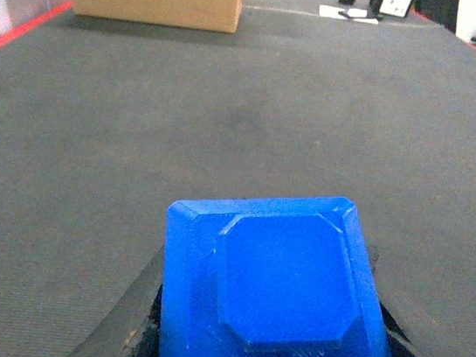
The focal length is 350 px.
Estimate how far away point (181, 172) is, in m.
0.474
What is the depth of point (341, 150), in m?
0.557
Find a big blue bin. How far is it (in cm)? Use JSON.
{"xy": [270, 298], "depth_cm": 6.5}
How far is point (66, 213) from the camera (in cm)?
39.5
